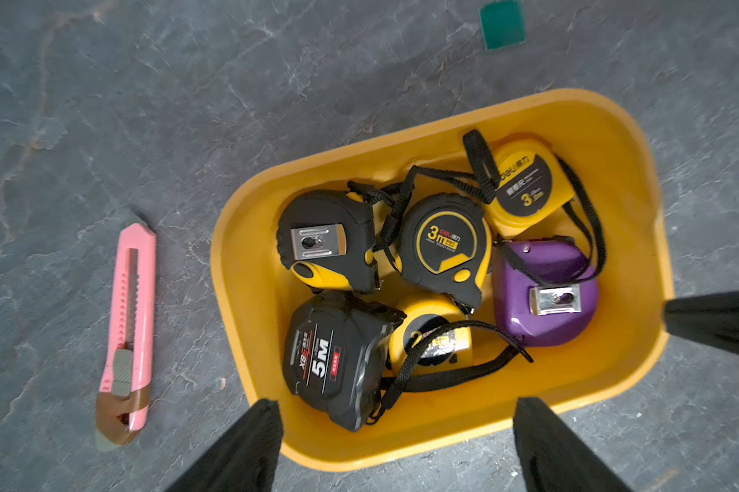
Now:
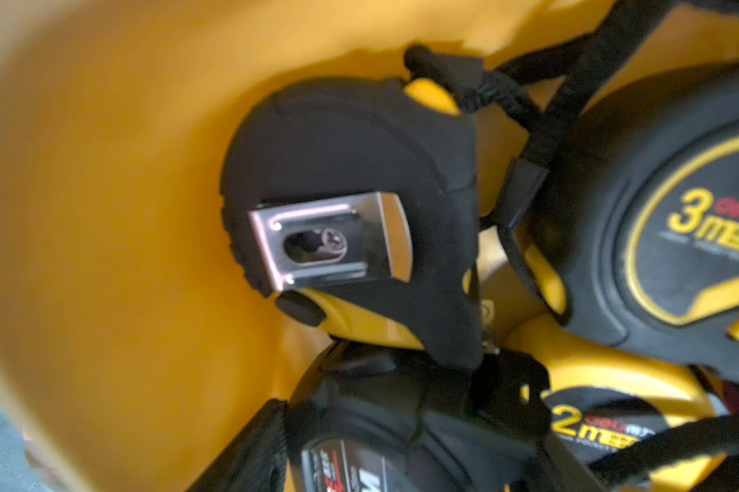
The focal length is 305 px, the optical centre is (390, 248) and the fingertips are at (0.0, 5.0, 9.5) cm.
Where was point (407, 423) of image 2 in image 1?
[343, 315]
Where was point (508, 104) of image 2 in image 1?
[385, 200]
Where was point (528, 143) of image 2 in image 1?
[392, 211]
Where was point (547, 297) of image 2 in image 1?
[397, 266]
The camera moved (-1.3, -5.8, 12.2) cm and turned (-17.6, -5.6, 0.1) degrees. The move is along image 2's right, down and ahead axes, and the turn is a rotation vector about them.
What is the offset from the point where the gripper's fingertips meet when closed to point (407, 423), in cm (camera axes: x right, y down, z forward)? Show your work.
Match in image 1: (343, 315)
Lens distortion: small
With the camera's turn undone = (343, 315) rotated by (17.6, 5.6, -0.1) degrees = (374, 220)
Shift in y = 220 − 423 = -203 px
Pixels from centre = 220 − 248 = -28 px
Depth = (focal length × move down − pixels from centre × move ahead) ÷ shift = (305 × (-5.8) − (-28) × 12.2) ÷ (-203) = (-1769 − (-341.6)) ÷ (-203) = -1427.4 ÷ (-203) = 7.0 cm
Right of the camera ≈ 0.4 cm
Down from the camera ≈ 3.8 cm
From the fingertips = (right, down, depth) − fingertips = (0.4, 3.8, 7.0) − (0.0, 5.0, 9.5) = (0.4, -1.2, -2.5) cm
Would the fingertips close on that exact spot? no
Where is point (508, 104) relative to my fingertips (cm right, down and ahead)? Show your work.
Match in image 1: (385, 200)
Lens distortion: small
With the camera's turn undone = (385, 200) rotated by (17.6, 5.6, -0.1) degrees = (416, 95)
Shift in x = 416 − 508 = -92 px
Pixels from centre = 416 − 390 = 26 px
Depth = (focal length × move right − pixels from centre × move ahead) ÷ shift = (305 × (-1.3) − 26 × 12.2) ÷ (-92) = (-396.5 − 317.2) ÷ (-92) = -713.7 ÷ (-92) = 7.8 cm
Right of the camera ≈ 3.0 cm
Down from the camera ≈ -3.4 cm
From the fingertips = (right, down, depth) − fingertips = (3.0, -3.4, 7.8) − (0.0, 5.0, 9.5) = (3.0, -8.4, -1.7) cm
Would the fingertips close on that exact spot? no
